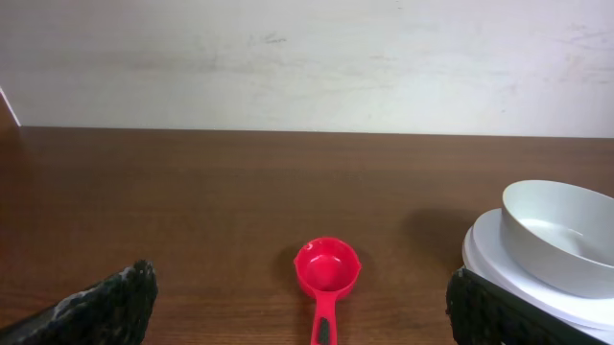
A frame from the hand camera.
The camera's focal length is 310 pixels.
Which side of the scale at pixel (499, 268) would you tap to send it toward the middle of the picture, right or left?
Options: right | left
right
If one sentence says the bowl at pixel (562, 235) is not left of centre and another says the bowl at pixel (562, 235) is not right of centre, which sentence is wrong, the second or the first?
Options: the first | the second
the second
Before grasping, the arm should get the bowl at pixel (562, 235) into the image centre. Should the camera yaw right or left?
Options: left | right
right
